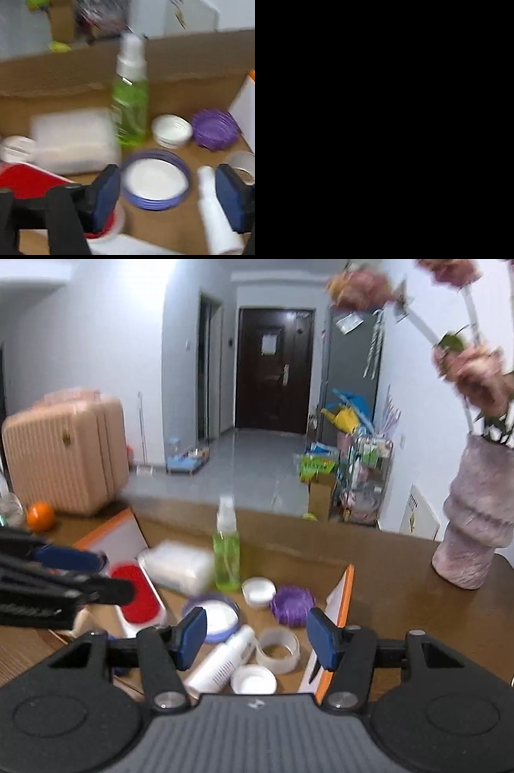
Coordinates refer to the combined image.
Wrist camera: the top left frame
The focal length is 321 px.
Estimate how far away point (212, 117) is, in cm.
36.9
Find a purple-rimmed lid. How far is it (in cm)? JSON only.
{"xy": [156, 179], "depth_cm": 31.4}
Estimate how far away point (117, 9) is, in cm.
202.5
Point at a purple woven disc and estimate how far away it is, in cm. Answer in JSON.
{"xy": [215, 128], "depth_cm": 35.7}
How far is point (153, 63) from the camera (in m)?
0.502
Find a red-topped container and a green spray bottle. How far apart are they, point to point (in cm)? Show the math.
Red-topped container: pixel (25, 182), depth ≈ 25.8 cm
Green spray bottle: pixel (130, 107), depth ≈ 31.6 cm
Difference across the image ≈ 11.1 cm
Depth difference = 31.6 - 25.8 = 5.8 cm
Total distance = √(difference across the image² + depth difference²) = √(11.1² + 5.8²) = 12.5 cm
